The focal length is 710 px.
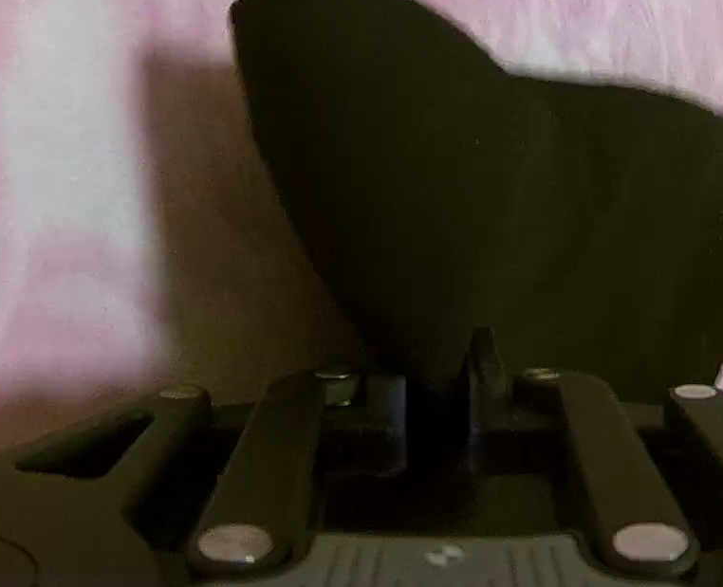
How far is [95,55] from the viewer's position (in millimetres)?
146

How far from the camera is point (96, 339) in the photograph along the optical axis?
0.156 metres

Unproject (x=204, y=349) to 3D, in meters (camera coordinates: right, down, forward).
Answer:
(-0.040, 0.015, 0.179)

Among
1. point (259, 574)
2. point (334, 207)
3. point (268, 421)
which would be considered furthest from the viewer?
point (334, 207)

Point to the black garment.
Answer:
(504, 192)

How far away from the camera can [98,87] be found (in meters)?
0.148

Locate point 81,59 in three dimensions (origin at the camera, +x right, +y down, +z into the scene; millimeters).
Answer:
(-63, -49, 144)

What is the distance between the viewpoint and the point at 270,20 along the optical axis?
145 mm

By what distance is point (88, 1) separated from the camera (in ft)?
0.465

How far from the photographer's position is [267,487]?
77 mm

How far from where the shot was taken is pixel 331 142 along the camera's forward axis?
0.143 meters

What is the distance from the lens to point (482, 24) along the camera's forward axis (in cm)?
25.3

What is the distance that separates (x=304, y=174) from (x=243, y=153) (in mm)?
43

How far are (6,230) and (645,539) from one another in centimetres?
13.1

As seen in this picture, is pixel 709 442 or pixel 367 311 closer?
pixel 709 442

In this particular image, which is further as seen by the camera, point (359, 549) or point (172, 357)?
point (172, 357)

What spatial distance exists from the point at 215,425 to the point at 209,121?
98 millimetres

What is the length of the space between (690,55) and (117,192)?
0.464 m
